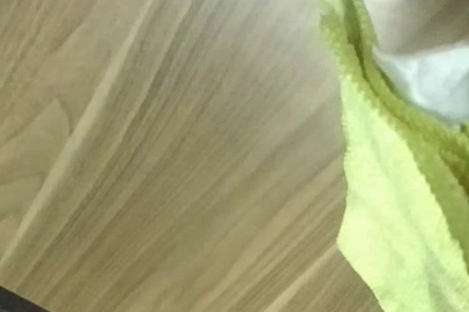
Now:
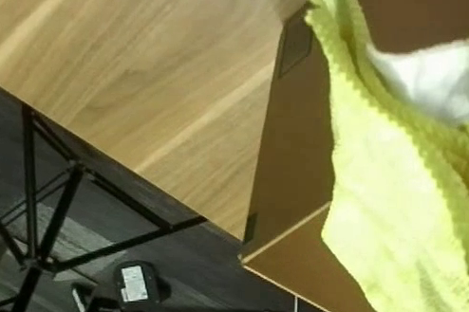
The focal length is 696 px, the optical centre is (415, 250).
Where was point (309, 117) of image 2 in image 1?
out of view
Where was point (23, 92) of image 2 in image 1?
out of view
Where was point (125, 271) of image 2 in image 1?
out of view
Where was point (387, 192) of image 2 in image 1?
moved
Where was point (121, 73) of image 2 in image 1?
out of view
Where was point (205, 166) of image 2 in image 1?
out of view
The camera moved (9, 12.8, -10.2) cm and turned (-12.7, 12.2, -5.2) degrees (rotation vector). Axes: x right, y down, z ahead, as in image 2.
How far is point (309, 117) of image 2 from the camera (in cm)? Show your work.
Match in image 1: out of view, so can't triangulate
Estimated depth ≈ 46.9 cm
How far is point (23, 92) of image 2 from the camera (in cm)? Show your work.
Match in image 1: out of view, so can't triangulate
Estimated depth ≈ 65.4 cm
